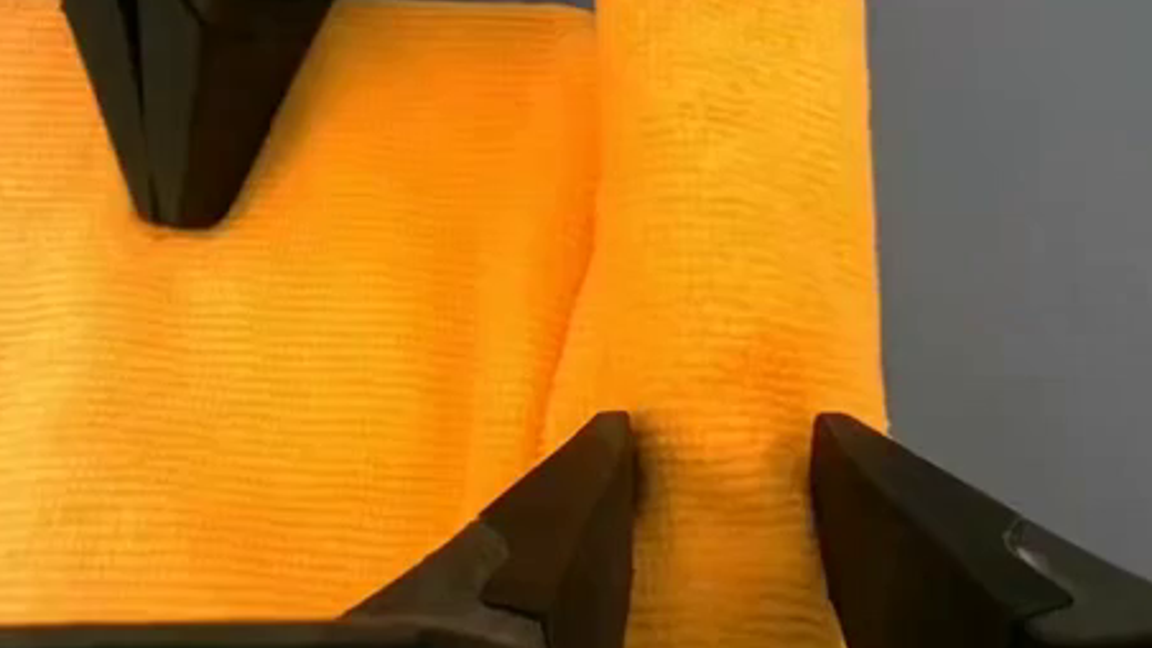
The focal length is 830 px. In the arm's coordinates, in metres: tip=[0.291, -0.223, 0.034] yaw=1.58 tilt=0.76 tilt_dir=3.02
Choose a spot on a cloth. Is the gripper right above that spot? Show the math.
Cloth: at (169, 427)
Going straight down, the gripper lands at: (720, 453)
Offset right in the picture ~ -0.079 m
Offset up in the picture ~ 0.007 m
Picture right, in the arm's axes = (cos(yaw), sin(yaw)) = (cos(1.58), sin(1.58)) = (-0.009, 1.000)
Picture up, in the arm's axes = (-sin(yaw), cos(yaw)) = (-1.000, -0.009)
Move = offset right * picture right + offset up * picture up = -0.079 * (-0.009, 1.000) + 0.007 * (-1.000, -0.009) = (-0.006, -0.079) m
New position = tip + move = (0.291, -0.223) + (-0.006, -0.079) = (0.285, -0.302) m
Distance to move = sqrt((-0.006)**2 + (-0.079)**2) = 0.079 m
Lined up (within 0.02 m)? 0.079 >= 0.02, so no
